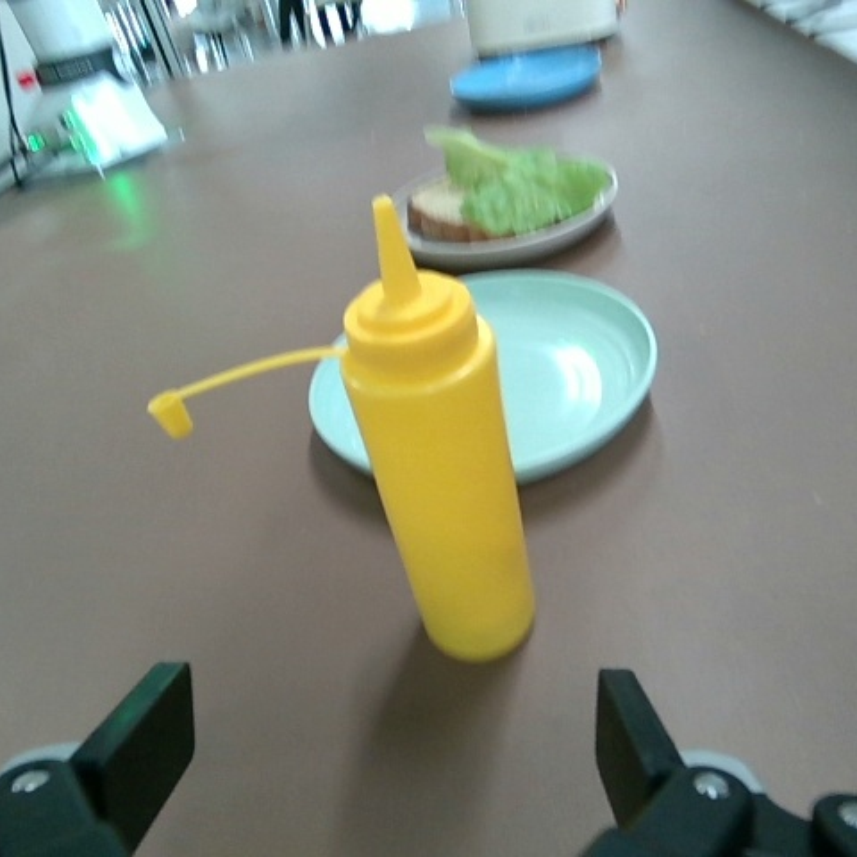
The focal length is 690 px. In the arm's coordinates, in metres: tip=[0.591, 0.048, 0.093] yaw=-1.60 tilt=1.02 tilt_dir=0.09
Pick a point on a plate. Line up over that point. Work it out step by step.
Plate: at (584, 227)
Going straight down, the gripper lands at: (471, 837)
Offset right in the picture ≈ 0.108 m
Offset up in the picture ≈ 0.413 m
Picture right, in the arm's axes = (cos(yaw), sin(yaw)) = (cos(-1.60), sin(-1.60)) = (-0.029, -1.000)
Picture up, in the arm's axes = (-sin(yaw), cos(yaw)) = (1.000, -0.029)
Move = offset right × picture right + offset up × picture up = 0.108 × (-0.029, -1.000) + 0.413 × (1.000, -0.029) = (0.410, -0.120) m
New position = tip + move = (0.591, 0.048) + (0.410, -0.120) = (1.001, -0.072) m
Distance to move = √(0.410² + (-0.120)²) = 0.427 m
Lined up already (within 0.02 m)? 0.427 ≥ 0.02, so no
